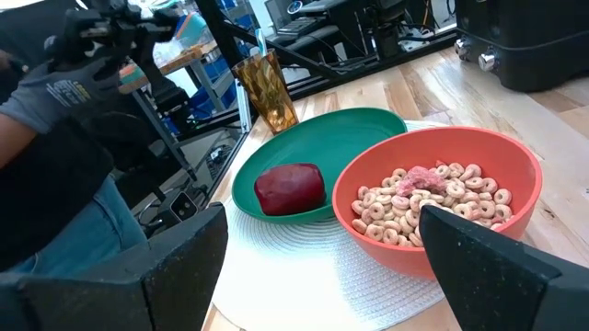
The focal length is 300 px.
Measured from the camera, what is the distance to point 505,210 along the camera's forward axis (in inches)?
9.26

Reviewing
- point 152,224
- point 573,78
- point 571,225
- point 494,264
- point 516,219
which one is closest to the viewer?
point 494,264

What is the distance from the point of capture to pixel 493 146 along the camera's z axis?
25.5cm

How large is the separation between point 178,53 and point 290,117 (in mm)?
2248

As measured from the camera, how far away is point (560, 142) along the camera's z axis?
1.049 ft

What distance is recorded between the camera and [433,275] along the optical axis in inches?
8.28

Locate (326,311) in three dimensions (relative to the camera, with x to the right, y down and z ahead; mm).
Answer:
(25, 125, 258)

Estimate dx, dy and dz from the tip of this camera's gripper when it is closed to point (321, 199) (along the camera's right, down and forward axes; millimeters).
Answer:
(18, 20, 242)

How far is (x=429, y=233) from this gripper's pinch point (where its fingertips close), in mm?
35

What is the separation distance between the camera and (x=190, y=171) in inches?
113.56

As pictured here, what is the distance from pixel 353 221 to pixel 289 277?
3.71 inches

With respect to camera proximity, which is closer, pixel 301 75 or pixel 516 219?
pixel 516 219

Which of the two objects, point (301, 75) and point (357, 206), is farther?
point (301, 75)

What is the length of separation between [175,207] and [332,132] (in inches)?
11.03

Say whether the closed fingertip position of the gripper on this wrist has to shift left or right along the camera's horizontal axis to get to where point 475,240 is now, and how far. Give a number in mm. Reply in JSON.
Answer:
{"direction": "right", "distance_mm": 36}

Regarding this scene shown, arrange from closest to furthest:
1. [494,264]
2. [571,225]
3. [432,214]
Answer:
[494,264]
[432,214]
[571,225]

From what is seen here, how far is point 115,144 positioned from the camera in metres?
1.755

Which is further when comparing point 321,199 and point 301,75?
point 301,75

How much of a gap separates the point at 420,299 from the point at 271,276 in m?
0.149

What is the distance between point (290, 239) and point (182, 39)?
2.731 metres

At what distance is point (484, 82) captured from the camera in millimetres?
489

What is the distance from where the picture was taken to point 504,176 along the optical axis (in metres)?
0.250

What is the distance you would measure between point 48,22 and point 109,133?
93.4 cm

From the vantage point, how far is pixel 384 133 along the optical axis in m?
0.443

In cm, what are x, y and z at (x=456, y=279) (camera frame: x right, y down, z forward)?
(4.6, 3.2, 8.5)

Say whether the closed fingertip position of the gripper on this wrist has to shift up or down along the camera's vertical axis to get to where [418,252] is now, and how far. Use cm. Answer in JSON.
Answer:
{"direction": "down", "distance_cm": 3.6}

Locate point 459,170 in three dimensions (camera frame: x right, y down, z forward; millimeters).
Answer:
(154, 3, 282)
